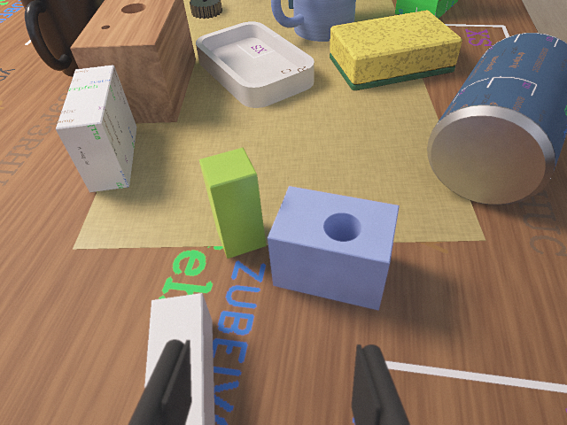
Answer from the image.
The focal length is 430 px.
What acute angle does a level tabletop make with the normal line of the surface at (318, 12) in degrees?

0

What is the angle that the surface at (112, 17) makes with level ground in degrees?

0

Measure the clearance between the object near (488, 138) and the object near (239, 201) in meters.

0.120

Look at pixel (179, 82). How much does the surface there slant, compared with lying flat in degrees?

90

